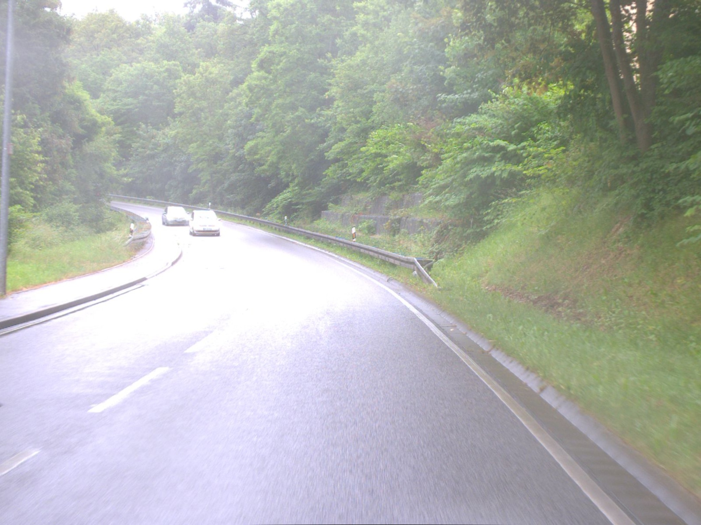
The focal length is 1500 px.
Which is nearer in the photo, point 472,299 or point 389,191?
point 472,299

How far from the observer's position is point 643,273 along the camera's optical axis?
26286mm

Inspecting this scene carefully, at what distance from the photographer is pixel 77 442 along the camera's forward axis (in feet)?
35.0

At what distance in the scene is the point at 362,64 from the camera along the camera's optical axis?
2989 inches

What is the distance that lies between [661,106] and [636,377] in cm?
1683

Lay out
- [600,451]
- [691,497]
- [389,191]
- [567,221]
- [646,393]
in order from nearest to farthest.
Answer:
[691,497], [600,451], [646,393], [567,221], [389,191]

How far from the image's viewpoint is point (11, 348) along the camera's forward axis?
724 inches

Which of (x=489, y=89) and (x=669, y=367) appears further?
(x=489, y=89)

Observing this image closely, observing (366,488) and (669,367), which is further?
(669,367)

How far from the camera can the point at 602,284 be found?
27.7m

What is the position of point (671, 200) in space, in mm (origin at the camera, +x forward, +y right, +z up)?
(28016, 6016, 1164)

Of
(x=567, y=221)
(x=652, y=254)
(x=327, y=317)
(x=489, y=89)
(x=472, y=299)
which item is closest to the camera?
(x=327, y=317)

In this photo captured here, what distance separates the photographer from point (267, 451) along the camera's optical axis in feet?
33.8

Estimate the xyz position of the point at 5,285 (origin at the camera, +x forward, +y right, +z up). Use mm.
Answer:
(27968, -6398, -432)

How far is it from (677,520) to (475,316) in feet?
52.1

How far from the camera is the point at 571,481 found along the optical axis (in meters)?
9.33

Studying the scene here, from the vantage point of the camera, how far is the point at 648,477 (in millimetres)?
9284

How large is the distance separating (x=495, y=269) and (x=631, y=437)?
2674cm

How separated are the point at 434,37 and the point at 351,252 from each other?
48.1 feet

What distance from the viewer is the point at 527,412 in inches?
497

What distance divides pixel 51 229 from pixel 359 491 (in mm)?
51486

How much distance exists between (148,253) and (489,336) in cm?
3620

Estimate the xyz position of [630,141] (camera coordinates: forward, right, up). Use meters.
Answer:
(29.30, 5.48, 2.36)
